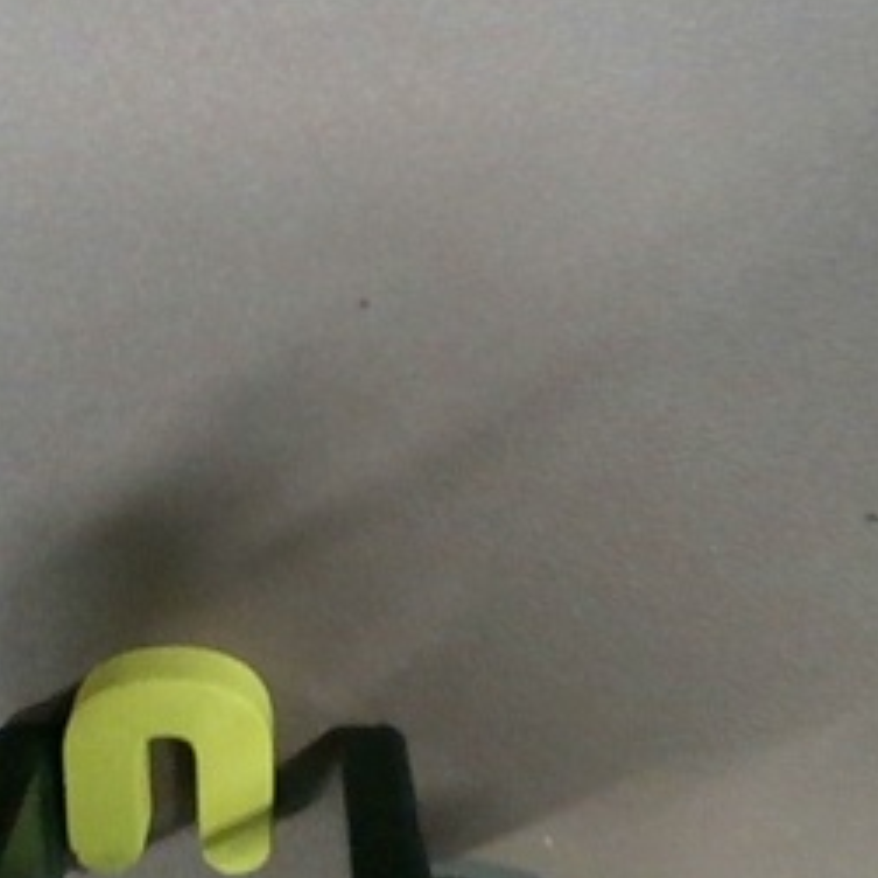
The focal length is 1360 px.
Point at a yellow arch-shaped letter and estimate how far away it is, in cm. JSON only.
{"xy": [201, 697], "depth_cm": 14.8}
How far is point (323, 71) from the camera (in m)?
0.14
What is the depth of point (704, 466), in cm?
14.9
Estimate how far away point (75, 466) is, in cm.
15.0
